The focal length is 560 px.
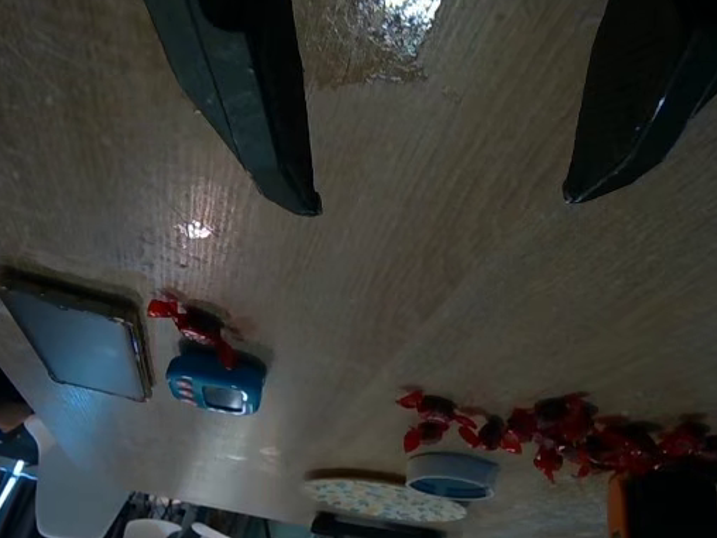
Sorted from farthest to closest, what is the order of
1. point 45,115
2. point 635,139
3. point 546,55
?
point 45,115, point 546,55, point 635,139

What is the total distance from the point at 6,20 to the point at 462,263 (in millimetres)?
180

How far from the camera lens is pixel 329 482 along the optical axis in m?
0.634

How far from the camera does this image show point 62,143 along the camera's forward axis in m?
0.226

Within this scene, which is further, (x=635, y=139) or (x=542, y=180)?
(x=542, y=180)

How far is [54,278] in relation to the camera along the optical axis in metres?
0.331

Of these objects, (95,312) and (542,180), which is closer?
(542,180)

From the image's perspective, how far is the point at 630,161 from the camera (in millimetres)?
80

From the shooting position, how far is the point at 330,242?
24.6cm

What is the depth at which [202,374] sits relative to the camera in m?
0.375

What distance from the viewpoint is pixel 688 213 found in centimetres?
18.9

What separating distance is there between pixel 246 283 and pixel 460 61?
6.74 inches

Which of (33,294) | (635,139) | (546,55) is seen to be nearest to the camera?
(635,139)

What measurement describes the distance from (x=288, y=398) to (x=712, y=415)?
290 mm

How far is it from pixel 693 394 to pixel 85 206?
337 mm

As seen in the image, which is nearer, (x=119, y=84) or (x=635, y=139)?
(x=635, y=139)

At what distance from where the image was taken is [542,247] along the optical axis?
0.220 meters

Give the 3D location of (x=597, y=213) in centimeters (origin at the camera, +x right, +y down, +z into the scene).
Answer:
(8.6, -2.0, 19.6)

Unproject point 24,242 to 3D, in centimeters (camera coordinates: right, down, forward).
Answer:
(-17.2, -1.4, 30.1)

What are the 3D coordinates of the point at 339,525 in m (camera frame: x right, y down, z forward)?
(-0.028, 0.379, 0.826)

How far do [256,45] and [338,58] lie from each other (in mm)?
105

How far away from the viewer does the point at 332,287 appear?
27.8 centimetres

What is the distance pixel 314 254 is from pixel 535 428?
21.2cm
